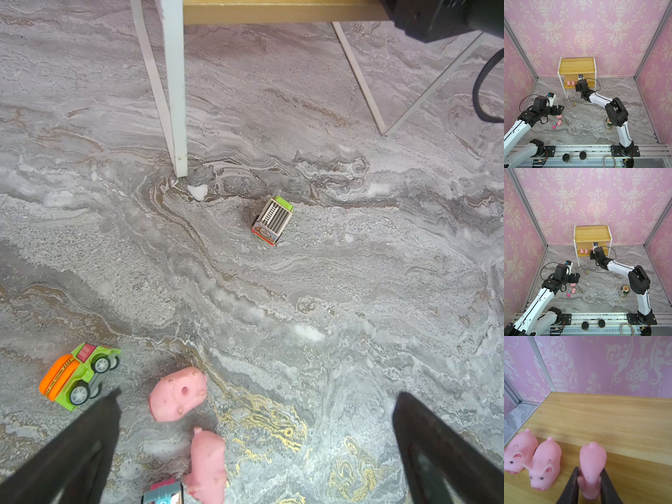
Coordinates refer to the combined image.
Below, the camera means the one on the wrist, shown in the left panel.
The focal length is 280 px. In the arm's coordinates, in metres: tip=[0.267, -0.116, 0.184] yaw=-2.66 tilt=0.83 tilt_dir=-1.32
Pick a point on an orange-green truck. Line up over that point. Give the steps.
Orange-green truck: pixel (76, 374)
Spot straight below the gripper: (209, 372)
Gap right in the picture ≈ -0.101 m
Gap up in the picture ≈ 0.002 m
Picture right, in the arm's axes = (cos(yaw), sin(yaw)) = (cos(-2.66), sin(-2.66)) = (-0.886, -0.463)
Picture up, in the arm's axes = (-sin(yaw), cos(yaw)) = (0.463, -0.886)
Move = gap right × picture right + gap up × picture up = -0.101 × (-0.886, -0.463) + 0.002 × (0.463, -0.886) = (0.090, 0.045) m
Target = tip + move = (0.267, -0.116) + (0.090, 0.045) = (0.357, -0.071) m
Length of the move = √(0.090² + 0.045²) = 0.101 m
Already lined up (within 0.02 m)? 0.101 ≥ 0.02, so no
